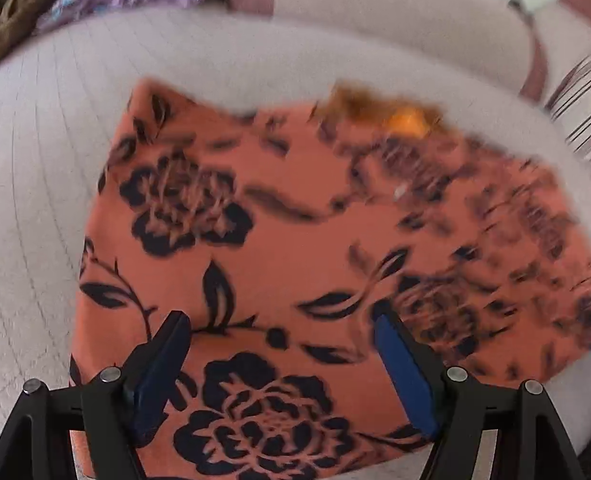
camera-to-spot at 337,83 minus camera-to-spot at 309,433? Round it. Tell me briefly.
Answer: by 23 centimetres
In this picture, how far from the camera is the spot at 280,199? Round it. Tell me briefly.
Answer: Looks like 16 centimetres.
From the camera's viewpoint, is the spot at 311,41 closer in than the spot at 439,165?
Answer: no
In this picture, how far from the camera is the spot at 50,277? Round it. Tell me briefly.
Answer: Roughly 15 centimetres from the viewpoint.
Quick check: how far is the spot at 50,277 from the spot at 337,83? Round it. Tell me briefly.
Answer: Looks like 37 centimetres.
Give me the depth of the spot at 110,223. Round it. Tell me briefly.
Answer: Close to 13 centimetres.
